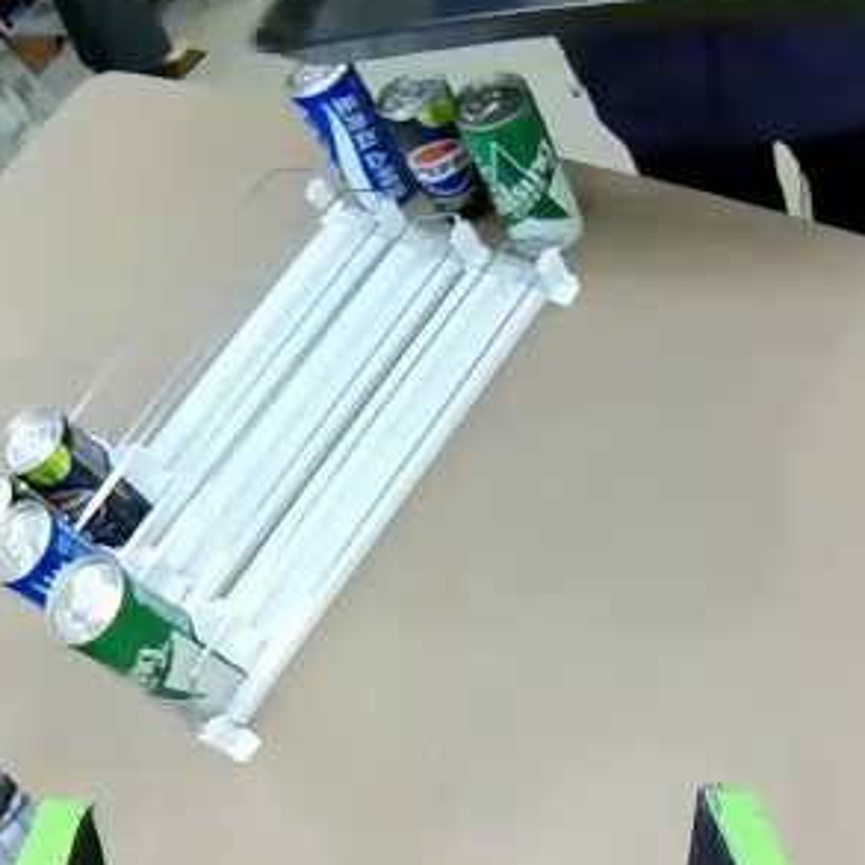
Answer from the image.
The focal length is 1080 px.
Q1. Could a parallel gripper set to 120 millimetres close around the green can at (104, 612)?
A1. Yes

